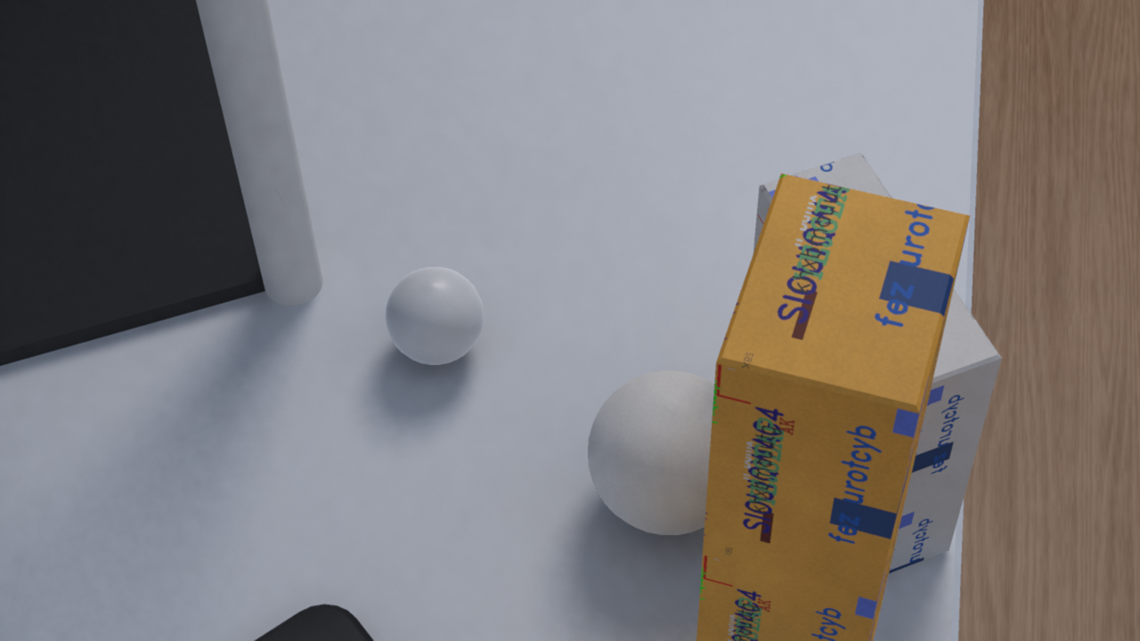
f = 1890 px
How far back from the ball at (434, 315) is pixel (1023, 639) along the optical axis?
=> 72.3 cm
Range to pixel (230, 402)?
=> 53.1 cm
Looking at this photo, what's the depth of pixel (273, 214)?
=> 51.9 cm
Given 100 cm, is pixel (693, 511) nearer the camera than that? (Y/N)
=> Y
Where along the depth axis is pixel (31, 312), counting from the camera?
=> 54.5 cm
